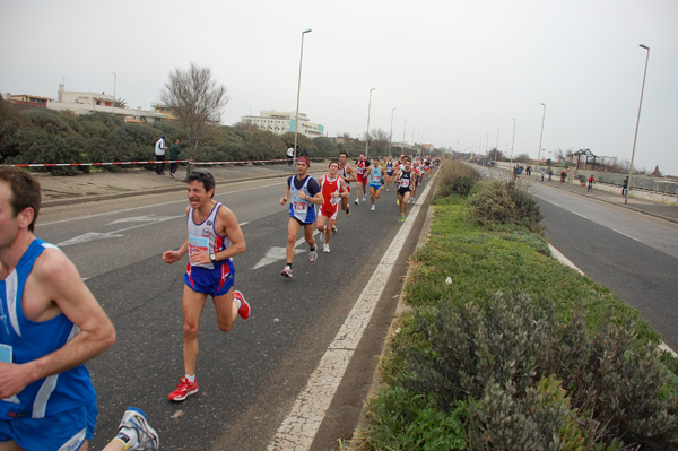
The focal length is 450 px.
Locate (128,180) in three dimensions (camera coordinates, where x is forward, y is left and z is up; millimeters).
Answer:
(18109, 8424, 1807)

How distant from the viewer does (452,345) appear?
271 cm

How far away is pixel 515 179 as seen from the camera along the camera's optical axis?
13.1m

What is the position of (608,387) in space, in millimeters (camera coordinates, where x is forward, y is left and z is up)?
(2514, -1495, -897)

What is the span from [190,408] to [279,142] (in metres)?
42.2

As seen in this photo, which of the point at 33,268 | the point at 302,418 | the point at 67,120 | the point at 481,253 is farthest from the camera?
the point at 67,120

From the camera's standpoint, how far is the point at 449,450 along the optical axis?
2.57 metres

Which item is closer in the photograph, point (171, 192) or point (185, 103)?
point (171, 192)

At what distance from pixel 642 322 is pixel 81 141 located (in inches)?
747

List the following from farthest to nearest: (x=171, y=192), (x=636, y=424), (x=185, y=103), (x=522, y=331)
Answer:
(x=185, y=103) > (x=171, y=192) > (x=522, y=331) > (x=636, y=424)

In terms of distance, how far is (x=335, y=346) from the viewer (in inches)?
179

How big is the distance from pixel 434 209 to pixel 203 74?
1943 cm

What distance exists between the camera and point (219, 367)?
402cm

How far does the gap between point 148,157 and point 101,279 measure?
56.3 ft

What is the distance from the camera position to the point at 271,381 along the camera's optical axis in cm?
383

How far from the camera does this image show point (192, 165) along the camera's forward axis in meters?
24.3

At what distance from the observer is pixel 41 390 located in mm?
1981

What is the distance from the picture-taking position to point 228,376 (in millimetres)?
3879

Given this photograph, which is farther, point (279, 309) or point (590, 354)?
point (279, 309)

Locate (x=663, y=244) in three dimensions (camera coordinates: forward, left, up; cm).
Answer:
(1399, -1003, -59)

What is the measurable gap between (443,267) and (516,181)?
24.4 feet

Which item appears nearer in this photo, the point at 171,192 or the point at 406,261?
the point at 406,261

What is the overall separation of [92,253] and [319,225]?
12.9 feet
